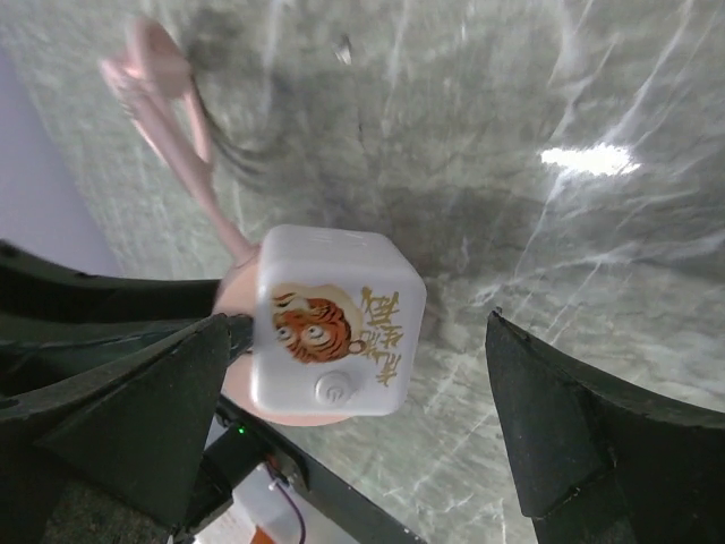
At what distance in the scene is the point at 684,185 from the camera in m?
0.132

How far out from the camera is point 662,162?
0.132 metres

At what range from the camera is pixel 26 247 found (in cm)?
58.4

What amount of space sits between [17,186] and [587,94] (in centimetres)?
66.7

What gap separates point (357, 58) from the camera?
0.185 metres

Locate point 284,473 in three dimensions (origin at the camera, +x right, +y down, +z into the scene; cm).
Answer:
(-11.3, 26.7, 58.2)

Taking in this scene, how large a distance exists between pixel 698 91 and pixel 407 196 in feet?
0.374

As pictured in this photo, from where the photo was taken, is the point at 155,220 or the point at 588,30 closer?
the point at 588,30

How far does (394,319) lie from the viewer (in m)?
0.150

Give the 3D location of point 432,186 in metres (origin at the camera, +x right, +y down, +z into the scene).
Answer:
(0.027, -0.036, 0.193)

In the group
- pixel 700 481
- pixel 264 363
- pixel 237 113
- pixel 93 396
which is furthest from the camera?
pixel 237 113

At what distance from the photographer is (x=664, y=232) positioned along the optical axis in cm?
14.2

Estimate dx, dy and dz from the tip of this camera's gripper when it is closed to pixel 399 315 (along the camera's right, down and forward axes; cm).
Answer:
(1.5, -0.3, 0.1)

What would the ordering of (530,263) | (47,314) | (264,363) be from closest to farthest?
(264,363), (530,263), (47,314)

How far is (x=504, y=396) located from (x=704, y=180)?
0.085 m

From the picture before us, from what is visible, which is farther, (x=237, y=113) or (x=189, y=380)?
(x=237, y=113)

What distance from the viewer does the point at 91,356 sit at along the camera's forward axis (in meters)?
0.175

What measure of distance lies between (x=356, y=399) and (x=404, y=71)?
12.5cm

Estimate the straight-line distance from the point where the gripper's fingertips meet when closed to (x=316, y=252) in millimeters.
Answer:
28

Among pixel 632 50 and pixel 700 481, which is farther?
pixel 632 50

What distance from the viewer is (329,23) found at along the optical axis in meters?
0.184

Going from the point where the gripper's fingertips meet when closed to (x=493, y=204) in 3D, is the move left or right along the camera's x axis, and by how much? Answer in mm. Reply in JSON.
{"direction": "right", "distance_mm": 54}

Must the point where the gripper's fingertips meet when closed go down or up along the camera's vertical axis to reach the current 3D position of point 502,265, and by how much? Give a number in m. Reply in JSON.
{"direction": "up", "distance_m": 0.020}

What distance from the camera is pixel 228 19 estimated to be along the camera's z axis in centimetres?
22.3

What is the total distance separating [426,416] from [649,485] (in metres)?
0.243

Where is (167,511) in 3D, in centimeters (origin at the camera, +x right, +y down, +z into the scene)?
(-4.9, 5.8, 10.6)

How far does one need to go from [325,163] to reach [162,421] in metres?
0.159
